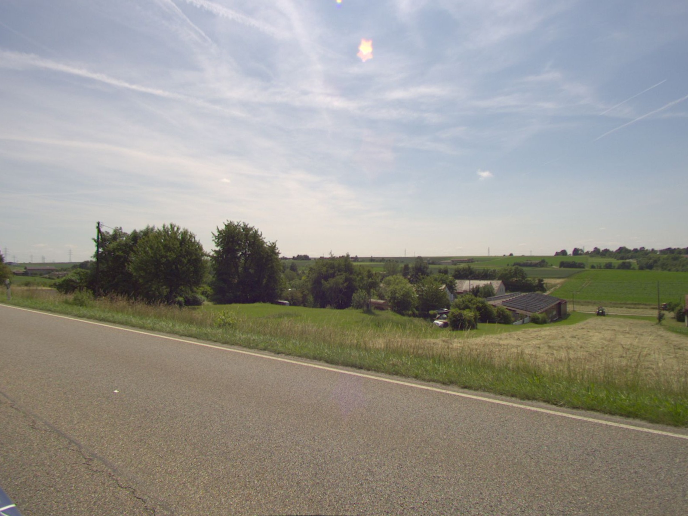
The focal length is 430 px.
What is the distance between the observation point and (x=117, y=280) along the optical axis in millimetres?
53776

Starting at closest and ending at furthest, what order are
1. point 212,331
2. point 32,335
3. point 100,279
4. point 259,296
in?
point 32,335 < point 212,331 < point 100,279 < point 259,296

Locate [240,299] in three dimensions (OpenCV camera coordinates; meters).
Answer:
(-16.64, 6.39, 67.51)

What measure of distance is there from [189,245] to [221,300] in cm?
2602

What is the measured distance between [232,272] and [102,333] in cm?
6412

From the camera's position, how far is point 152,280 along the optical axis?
41.0m

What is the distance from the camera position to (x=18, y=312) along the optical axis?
16.4 metres

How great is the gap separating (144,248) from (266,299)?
29.4 meters

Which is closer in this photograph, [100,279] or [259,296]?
[100,279]

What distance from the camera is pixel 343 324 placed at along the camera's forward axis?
3218 cm

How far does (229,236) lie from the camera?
6917 centimetres

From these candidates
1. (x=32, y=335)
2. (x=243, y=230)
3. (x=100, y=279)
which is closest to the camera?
(x=32, y=335)

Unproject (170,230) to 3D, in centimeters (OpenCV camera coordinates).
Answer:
(-1798, -275, 4329)

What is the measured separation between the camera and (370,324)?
32785 millimetres

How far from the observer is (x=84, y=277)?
1984 inches

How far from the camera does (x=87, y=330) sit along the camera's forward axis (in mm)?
11193

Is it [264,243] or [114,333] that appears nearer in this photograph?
[114,333]

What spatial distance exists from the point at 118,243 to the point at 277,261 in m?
24.5

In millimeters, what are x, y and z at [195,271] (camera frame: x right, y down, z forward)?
(-15146, 1328, 42577)

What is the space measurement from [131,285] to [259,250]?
1003 inches

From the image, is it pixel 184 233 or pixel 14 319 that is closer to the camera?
pixel 14 319

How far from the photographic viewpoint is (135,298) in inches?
1992

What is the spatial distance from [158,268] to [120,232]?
55.7 ft
